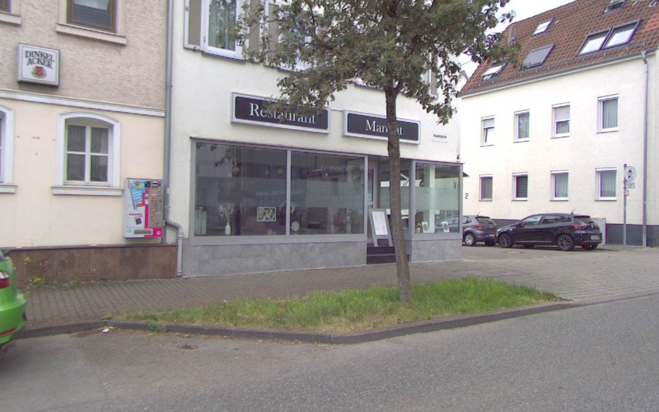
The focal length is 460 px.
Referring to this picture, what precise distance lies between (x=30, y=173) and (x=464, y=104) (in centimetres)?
2394

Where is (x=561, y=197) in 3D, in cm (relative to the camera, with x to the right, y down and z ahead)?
(1068, -42, 2264)

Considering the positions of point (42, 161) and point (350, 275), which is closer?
point (42, 161)

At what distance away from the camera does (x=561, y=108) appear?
22.8m

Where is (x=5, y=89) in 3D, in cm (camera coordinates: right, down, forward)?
(-522, -180, 701)

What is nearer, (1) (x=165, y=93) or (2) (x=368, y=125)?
(1) (x=165, y=93)

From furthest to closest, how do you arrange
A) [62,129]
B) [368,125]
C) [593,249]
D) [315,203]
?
1. [593,249]
2. [368,125]
3. [315,203]
4. [62,129]

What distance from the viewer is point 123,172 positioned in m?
8.19

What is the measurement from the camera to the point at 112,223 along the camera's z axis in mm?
8084

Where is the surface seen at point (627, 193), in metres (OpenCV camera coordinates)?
(12.02, -0.51, 20.11)

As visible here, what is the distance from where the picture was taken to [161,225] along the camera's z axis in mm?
8605

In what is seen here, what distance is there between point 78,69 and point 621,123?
2104cm

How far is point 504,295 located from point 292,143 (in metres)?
5.11

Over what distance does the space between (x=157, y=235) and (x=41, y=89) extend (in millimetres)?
3126

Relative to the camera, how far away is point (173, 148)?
8.70m

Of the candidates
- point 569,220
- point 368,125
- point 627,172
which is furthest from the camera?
point 627,172

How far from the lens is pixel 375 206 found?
12.6 m

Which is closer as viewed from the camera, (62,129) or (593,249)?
(62,129)

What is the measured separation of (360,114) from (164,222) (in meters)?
5.41

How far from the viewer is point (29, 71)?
7132 mm

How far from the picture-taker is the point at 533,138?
2376 cm

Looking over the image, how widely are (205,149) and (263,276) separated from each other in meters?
6.45

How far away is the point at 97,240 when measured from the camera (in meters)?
7.87
